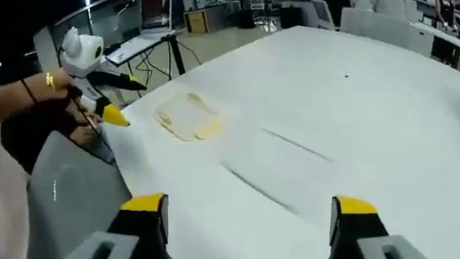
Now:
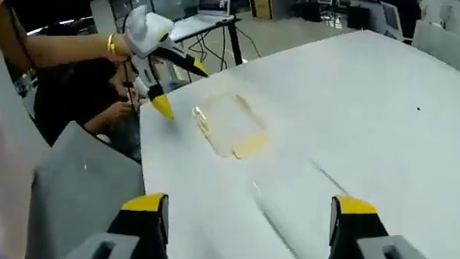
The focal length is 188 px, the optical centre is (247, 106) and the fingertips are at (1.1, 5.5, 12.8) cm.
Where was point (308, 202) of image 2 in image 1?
[271, 159]
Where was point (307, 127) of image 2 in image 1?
[255, 107]
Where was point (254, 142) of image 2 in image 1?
[212, 126]
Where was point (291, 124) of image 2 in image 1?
[240, 106]
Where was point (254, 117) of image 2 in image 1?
[207, 108]
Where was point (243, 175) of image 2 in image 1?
[209, 151]
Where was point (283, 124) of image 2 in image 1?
[235, 108]
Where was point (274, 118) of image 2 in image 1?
[226, 106]
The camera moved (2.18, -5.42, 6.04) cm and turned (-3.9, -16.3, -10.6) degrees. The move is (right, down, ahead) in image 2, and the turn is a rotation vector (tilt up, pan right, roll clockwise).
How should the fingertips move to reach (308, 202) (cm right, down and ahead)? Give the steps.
In image 1: (271, 159)
Lens distortion: too large to triangulate
Depth by eye ≈ 22.2 cm
Right of the camera ≈ 8.3 cm
Down from the camera ≈ 13.1 cm
Offset = (right, down, depth) − fingertips = (8.3, 13.1, 22.2) − (1.1, 5.5, 12.8) = (7.2, 7.6, 9.4) cm
Between the fingers? no
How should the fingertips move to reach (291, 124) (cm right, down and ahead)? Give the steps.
In image 1: (240, 106)
Lens distortion: small
Corrected for the turn = (240, 106) rotated by (3.9, 16.3, 10.6) degrees = (296, 97)
Parallax in y = 97 − 124 = -27 px
Pixels from centre = 97 − 106 = -9 px
Depth = (focal length × move down − pixels from centre × move ahead) ÷ parallax = (188 × (-5.42) − (-9) × 6.04) ÷ (-27) = (-1018.96 − (-54.36)) ÷ (-27) = -964.6 ÷ (-27) = 35.7 cm
Right of the camera ≈ 8.6 cm
Down from the camera ≈ 3.5 cm
Offset = (right, down, depth) − fingertips = (8.6, 3.5, 35.7) − (1.1, 5.5, 12.8) = (7.5, -2.0, 22.9) cm
Between the fingers? no
